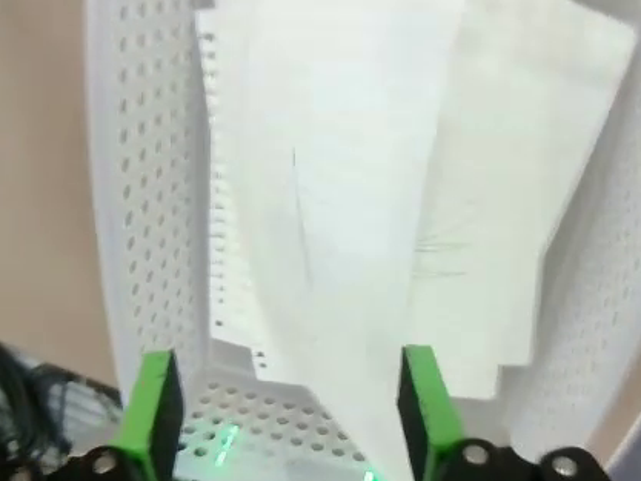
Can you tell me which is farther away, the spot at pixel [282, 323] or the spot at pixel [92, 411]?
Answer:
the spot at pixel [92, 411]
From the camera, how far is the spot at pixel [597, 378]? Measure in mm.
Answer:
193 mm
the depth at the spot at pixel [578, 91]? Measure in mm.
Answer:
209 mm
Tell me the distance from the viewpoint to the spot at pixel [125, 226]. Measure in mm.
Answer:
223 mm
Given the spot at pixel [555, 274] and the spot at pixel [607, 312], return the one closer to the camera.
Answer:
the spot at pixel [607, 312]
The spot at pixel [578, 91] to the spot at pixel [597, 378], how far? Measure in mm.
Answer:
117 mm
Estimate the true distance between the spot at pixel [555, 274] and the spot at pixel [125, 226]. Measure in mm.
Answer:
196 mm
Using depth, how far is the spot at pixel [282, 323] from the spot at pixel [92, 411]? Measure in mm.
Answer:
447 mm
